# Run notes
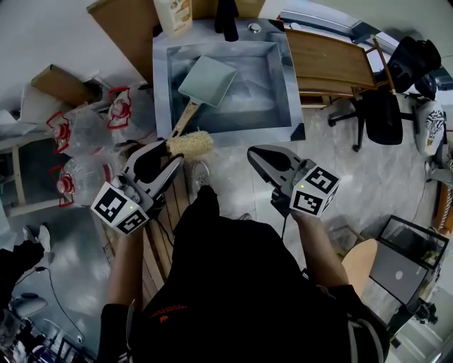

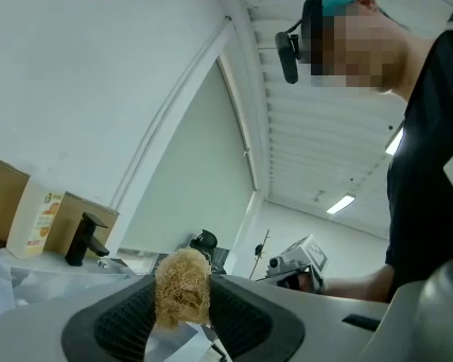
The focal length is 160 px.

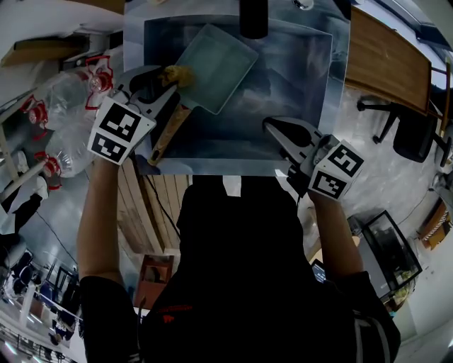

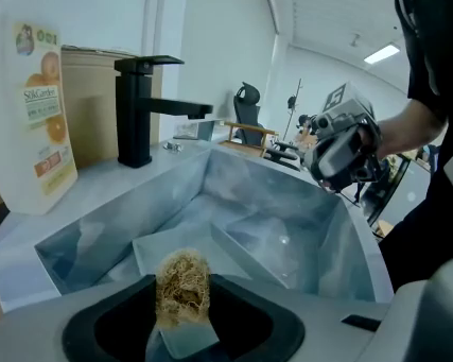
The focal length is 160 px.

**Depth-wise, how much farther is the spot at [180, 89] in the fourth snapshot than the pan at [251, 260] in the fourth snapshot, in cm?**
51.1 centimeters

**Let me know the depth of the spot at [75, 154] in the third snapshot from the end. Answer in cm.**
37.9 centimeters

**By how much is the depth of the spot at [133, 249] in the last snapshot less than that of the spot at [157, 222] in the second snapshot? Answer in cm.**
88.3 centimeters

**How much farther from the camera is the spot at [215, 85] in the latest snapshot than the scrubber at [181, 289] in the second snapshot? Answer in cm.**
103.5 centimeters

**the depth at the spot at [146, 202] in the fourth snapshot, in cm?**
23.4 centimeters

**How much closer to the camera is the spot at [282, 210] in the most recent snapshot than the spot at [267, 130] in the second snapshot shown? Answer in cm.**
227.1 centimeters

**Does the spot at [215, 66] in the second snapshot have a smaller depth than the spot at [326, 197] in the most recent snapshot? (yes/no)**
no

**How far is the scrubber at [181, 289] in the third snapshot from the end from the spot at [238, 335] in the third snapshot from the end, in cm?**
4.2 centimeters

